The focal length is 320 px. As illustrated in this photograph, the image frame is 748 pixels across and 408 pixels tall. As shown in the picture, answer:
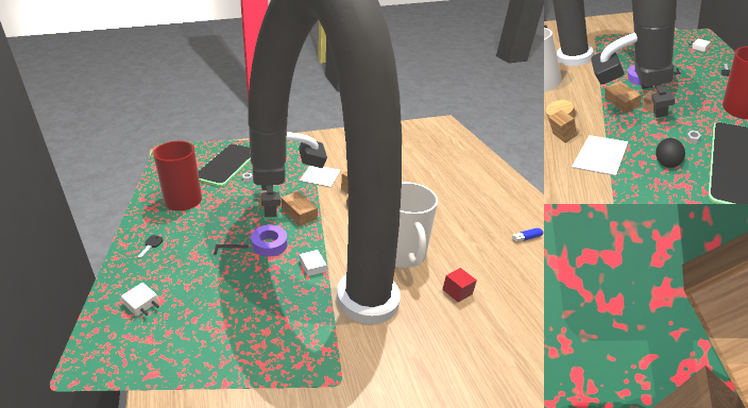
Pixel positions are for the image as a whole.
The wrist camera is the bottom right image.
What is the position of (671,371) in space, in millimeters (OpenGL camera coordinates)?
(9, -22, -106)

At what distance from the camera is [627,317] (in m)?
0.101

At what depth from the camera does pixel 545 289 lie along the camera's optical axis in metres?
0.100

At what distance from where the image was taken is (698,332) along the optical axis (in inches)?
3.95

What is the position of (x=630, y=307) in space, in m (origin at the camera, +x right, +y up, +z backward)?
(-0.005, 0.000, -0.099)

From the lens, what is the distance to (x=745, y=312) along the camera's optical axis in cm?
6.8

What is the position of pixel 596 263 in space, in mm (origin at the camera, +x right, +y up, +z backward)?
(-14, 13, -95)

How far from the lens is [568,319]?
10.3cm

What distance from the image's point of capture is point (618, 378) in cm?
10.9

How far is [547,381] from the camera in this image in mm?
112

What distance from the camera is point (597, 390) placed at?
111mm

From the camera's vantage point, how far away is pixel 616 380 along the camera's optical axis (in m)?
0.109
